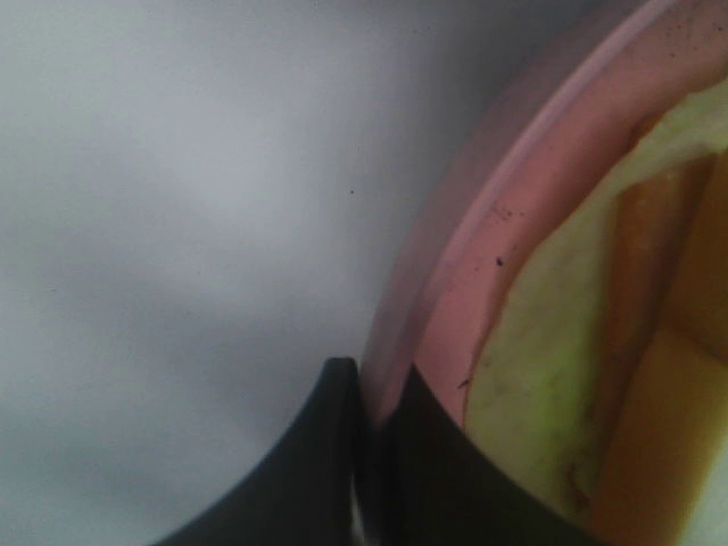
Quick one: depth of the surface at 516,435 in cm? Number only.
12.7
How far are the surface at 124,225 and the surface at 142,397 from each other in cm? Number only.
6.4
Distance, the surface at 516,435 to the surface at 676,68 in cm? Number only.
8.1
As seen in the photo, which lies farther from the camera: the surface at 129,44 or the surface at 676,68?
surface at 129,44
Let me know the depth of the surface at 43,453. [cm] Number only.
19.8
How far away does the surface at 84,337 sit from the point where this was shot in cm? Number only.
19.2
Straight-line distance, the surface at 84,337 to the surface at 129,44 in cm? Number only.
9.6
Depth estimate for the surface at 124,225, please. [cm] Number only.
18.6
